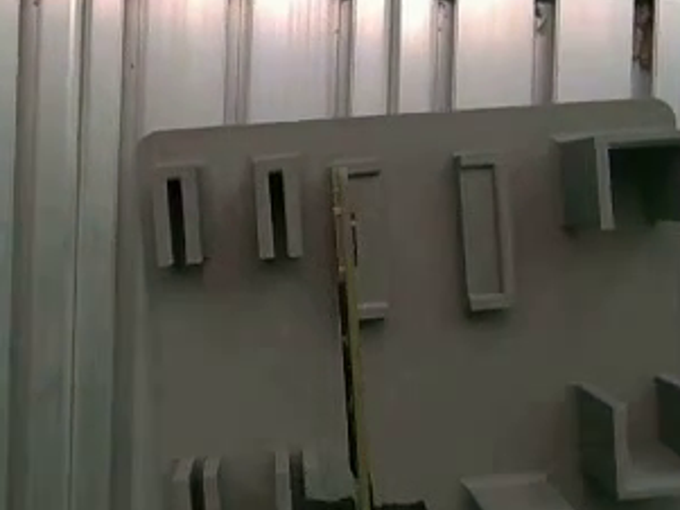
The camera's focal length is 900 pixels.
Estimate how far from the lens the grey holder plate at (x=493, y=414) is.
It's about 34.9 cm away.

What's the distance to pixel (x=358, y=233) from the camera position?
The depth is 33.2 cm.

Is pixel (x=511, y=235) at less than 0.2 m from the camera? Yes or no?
no

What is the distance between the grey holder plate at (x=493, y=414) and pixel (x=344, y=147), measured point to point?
It's about 11.7 cm.

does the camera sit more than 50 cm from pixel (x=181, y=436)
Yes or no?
no

